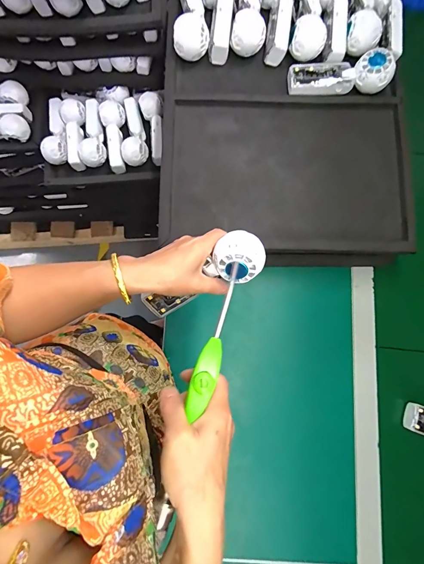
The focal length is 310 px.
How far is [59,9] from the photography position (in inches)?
24.22

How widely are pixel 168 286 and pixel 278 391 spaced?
1.089 feet

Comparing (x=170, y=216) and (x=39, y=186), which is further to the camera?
(x=39, y=186)

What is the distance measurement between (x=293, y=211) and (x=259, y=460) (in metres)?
0.434

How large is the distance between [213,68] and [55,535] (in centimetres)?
67.8

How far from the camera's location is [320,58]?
55.6 centimetres

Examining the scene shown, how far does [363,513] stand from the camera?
523 millimetres

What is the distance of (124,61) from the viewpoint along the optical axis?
749mm

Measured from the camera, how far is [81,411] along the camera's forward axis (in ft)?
0.603

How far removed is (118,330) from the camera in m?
0.485

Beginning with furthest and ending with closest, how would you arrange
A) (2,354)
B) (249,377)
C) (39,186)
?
(39,186)
(249,377)
(2,354)

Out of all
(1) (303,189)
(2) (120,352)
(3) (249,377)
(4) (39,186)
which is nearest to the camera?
(2) (120,352)

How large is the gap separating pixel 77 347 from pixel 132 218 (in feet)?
3.102

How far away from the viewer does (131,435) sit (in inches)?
8.49

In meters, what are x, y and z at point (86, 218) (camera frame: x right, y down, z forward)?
(-0.497, -0.252, 1.230)

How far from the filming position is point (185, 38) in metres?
0.530

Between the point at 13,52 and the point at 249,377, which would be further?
the point at 13,52

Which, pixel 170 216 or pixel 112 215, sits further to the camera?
pixel 112 215

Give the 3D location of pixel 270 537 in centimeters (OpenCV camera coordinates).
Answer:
(9.9, 43.3, 52.8)

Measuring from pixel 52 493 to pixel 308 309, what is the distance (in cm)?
50.6

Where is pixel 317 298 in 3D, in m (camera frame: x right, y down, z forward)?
(0.200, 0.031, 0.591)

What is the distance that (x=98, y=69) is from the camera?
774 mm

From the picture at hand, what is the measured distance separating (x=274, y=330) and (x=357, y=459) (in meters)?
0.260
